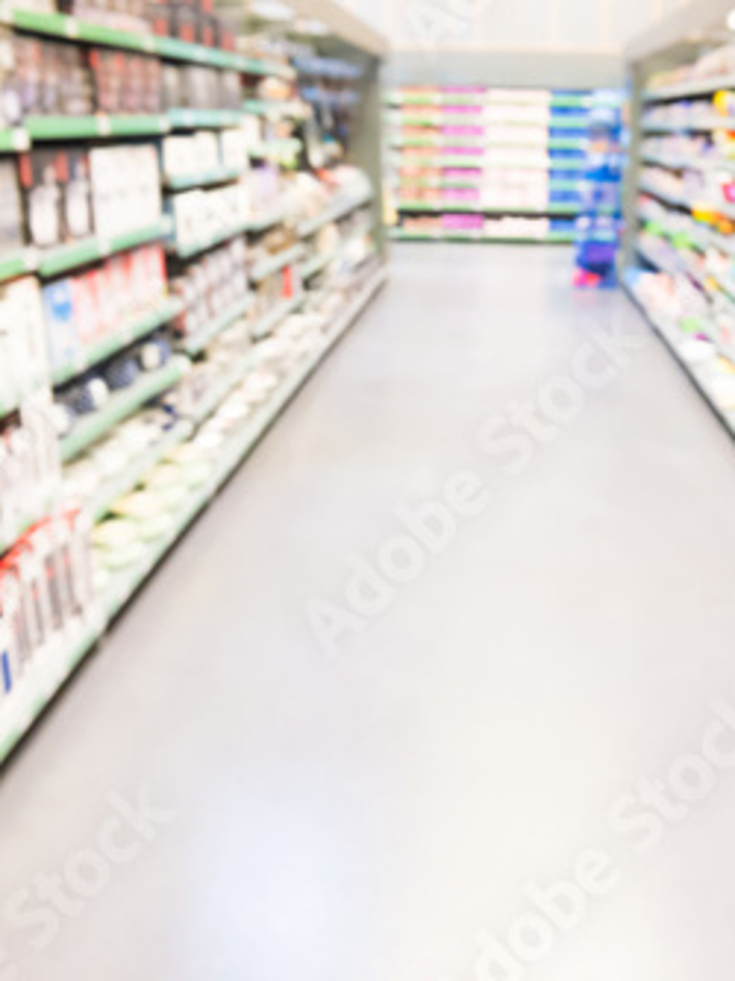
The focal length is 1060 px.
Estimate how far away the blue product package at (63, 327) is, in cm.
326.4
